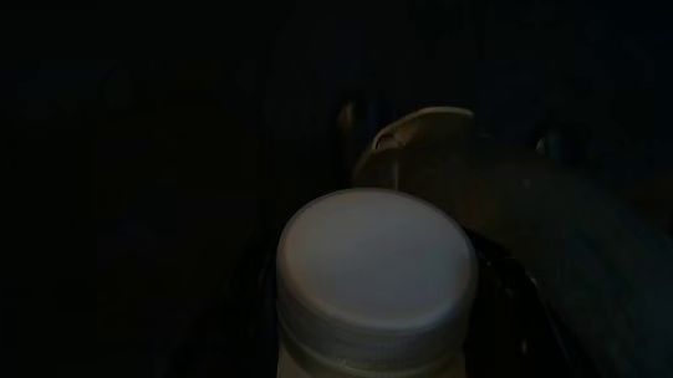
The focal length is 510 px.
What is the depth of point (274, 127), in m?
0.58
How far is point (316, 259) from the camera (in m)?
0.09
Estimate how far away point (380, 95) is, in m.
0.58
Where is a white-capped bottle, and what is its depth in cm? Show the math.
Position in the image: (377, 285)
Endpoints: (281, 341), (460, 347)
Apparent size = sqrt((460 - 281)^2 + (347 - 341)^2) = 179 px
Actual size ≈ 3.0 cm
Distance = focal length * actual size / apparent size = 510 * 3.0 / 179 = 8.5 cm
